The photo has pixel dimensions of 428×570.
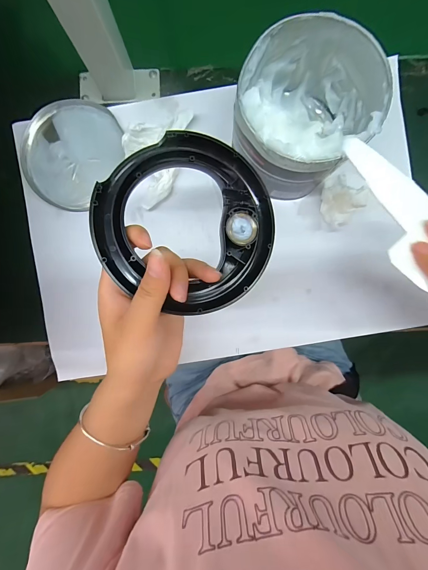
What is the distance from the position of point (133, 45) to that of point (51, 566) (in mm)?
1012

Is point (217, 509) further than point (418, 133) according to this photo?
No

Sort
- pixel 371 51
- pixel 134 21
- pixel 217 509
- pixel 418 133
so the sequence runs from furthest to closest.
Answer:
pixel 134 21 > pixel 418 133 > pixel 371 51 > pixel 217 509

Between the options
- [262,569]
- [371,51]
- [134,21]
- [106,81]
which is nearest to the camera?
[262,569]

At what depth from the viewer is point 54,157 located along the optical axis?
0.327 metres

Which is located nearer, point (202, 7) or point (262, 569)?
point (262, 569)

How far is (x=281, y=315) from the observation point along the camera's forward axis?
335mm

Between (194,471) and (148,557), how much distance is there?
0.055 metres

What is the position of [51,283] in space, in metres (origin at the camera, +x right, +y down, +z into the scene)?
(-0.209, -0.002, 0.347)

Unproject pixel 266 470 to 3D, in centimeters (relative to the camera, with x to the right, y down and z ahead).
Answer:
(3.9, 13.9, 20.1)

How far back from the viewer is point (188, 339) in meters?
0.327

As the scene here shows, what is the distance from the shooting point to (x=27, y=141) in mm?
326

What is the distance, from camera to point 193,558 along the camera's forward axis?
165 mm

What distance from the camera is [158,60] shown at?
2.516ft

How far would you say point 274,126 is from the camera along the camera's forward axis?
0.229 metres

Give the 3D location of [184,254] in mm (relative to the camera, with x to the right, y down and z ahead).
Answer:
(-36, -37, 330)

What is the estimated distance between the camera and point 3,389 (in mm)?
856

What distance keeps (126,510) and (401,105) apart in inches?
20.73

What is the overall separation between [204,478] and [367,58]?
0.377 m

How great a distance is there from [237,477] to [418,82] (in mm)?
465

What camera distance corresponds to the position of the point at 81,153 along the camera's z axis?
32.9 cm

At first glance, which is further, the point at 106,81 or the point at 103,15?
the point at 106,81

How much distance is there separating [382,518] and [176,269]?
0.211 meters
